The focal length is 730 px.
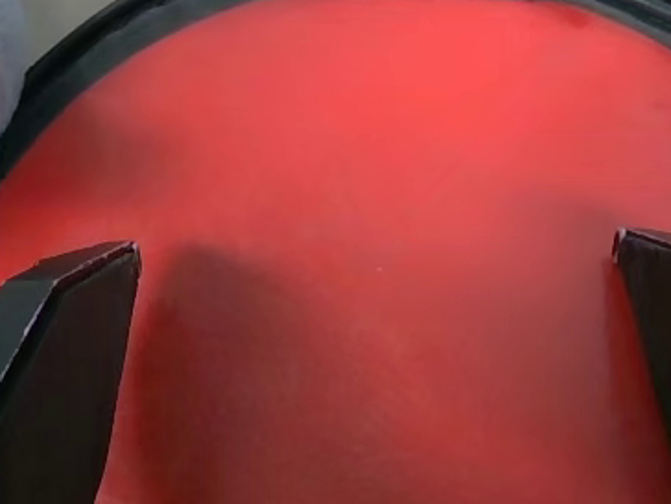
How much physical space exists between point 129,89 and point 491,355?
7.5 centimetres

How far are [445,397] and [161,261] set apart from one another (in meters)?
0.046

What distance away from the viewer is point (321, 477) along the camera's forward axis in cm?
9.9

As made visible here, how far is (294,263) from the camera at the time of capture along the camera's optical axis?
11.2 centimetres

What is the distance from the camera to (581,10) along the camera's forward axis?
13.3 cm

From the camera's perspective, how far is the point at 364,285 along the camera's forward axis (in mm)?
110

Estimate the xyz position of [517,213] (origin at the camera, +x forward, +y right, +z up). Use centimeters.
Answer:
(11.5, 2.8, 0.6)

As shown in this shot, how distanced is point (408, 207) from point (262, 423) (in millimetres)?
40

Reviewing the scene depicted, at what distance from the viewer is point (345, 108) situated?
125 mm

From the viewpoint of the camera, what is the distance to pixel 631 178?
11.9cm

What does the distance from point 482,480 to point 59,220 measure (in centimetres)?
7.3

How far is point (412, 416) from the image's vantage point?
0.334 ft

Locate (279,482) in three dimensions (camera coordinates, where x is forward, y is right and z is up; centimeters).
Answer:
(9.9, -0.8, -3.0)

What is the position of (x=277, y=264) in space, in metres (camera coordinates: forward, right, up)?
(0.112, -0.009, -0.002)

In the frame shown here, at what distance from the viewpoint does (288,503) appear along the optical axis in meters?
0.098

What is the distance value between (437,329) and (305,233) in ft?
0.081

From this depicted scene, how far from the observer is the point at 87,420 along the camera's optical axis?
8.2cm

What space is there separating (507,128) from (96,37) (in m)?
0.078
